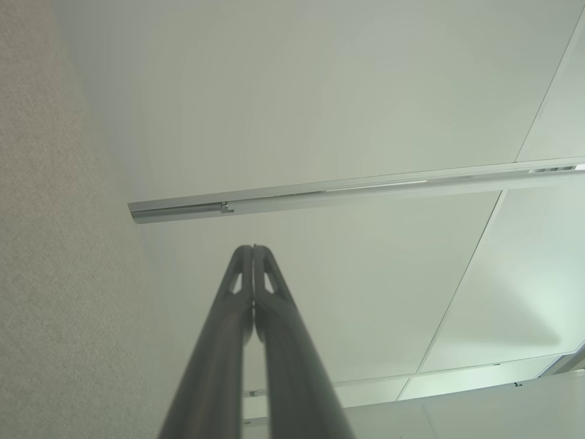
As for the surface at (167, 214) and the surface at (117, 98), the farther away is the surface at (167, 214).
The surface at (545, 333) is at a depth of 1.40 metres.
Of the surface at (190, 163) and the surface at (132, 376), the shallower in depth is the surface at (132, 376).
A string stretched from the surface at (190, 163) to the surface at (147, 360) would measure 0.45 metres.
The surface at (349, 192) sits 0.81 metres from the camera.
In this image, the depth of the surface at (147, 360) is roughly 0.36 metres.
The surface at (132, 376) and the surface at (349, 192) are 0.65 metres apart.
